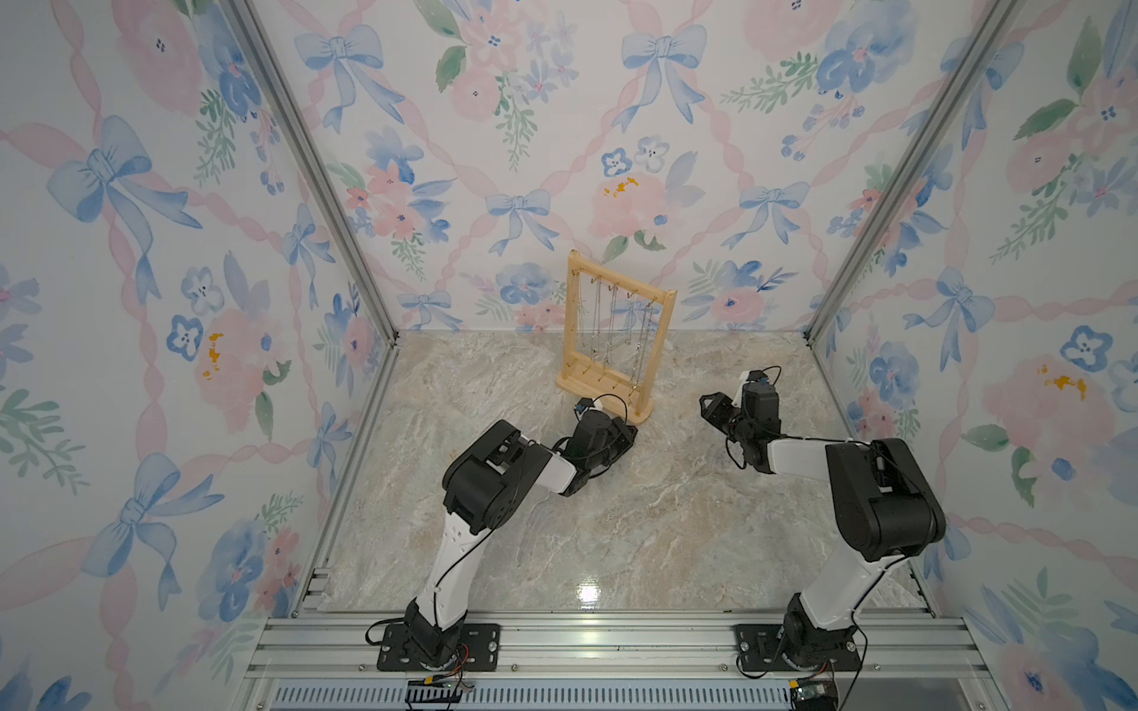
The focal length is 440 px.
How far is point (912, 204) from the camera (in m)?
0.908
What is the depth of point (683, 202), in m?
0.976
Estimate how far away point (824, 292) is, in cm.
116.3
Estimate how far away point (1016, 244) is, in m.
0.694
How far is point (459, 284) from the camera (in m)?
1.144
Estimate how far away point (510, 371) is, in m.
1.151
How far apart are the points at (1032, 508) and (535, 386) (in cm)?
92.7
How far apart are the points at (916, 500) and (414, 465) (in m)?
0.886
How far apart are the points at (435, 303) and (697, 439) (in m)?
0.764
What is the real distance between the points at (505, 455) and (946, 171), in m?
0.958
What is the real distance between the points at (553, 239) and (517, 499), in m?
0.676
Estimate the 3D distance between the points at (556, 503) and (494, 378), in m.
0.374
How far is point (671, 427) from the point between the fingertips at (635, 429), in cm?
9.6
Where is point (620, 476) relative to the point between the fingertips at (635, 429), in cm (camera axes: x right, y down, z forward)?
-3.8, 9.6, -4.2
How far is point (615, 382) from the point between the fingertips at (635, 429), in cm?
11.8
